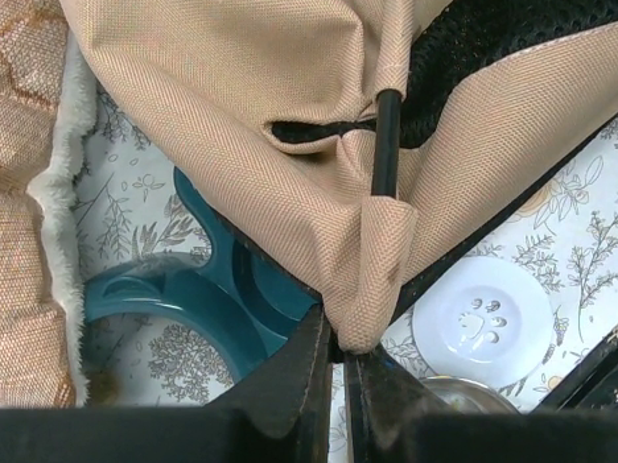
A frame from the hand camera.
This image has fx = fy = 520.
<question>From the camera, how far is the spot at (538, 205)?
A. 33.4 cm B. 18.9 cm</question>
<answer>A</answer>
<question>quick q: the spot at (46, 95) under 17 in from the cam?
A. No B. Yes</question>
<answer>B</answer>
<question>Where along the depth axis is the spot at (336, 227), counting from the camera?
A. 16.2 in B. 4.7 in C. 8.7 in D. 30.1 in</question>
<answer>B</answer>
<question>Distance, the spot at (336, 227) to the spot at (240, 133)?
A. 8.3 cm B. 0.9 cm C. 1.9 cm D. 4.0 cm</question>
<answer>D</answer>
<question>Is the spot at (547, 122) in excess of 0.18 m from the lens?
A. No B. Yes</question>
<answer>A</answer>
